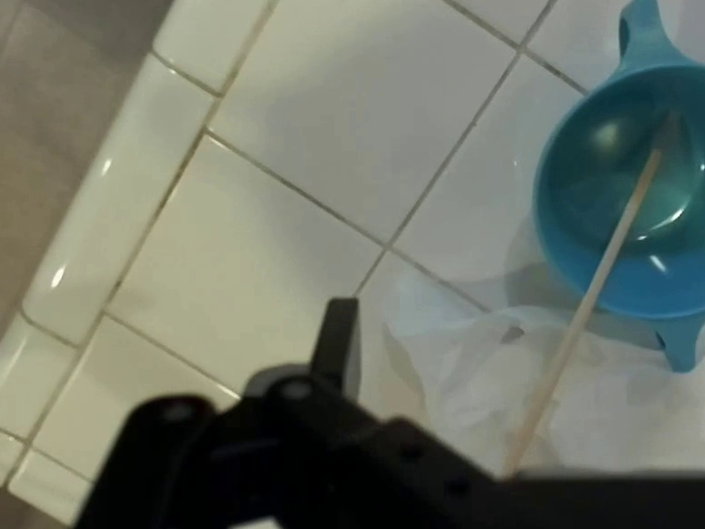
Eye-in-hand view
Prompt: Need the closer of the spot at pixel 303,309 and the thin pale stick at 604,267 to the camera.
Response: thin pale stick at 604,267

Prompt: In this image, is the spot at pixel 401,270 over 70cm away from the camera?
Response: no

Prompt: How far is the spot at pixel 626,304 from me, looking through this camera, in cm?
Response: 25.0

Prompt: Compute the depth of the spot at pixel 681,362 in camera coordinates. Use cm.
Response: 25.4

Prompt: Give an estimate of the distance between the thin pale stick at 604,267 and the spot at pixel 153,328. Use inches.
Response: 8.9

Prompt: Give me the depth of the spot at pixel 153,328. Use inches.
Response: 14.0

